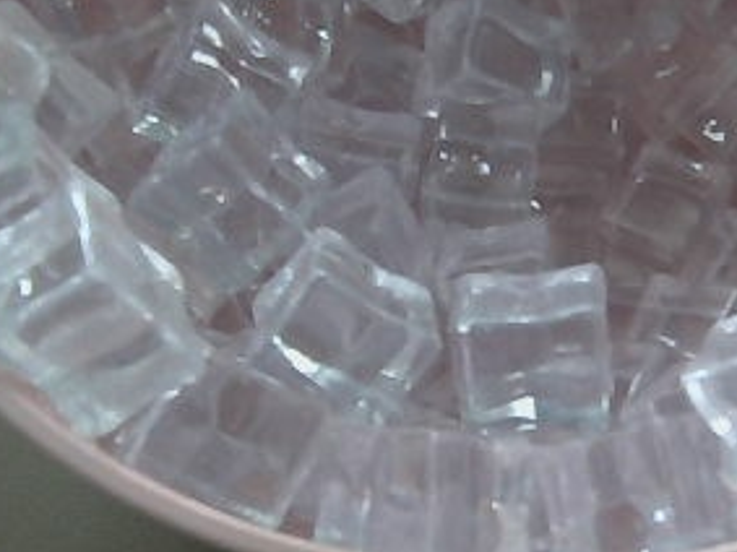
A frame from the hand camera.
Comparing the point at <212, 430> and the point at <662, 298>, the more distant object is the point at <662, 298>.
Going straight from the point at <212, 430> to the point at <712, 256> covers 111 millimeters.
Between the point at <514, 529> and the point at <118, 66>, the one that lies farther from the camera is the point at <118, 66>.
The photo places the point at <446, 204> at a depth of 225 millimeters.
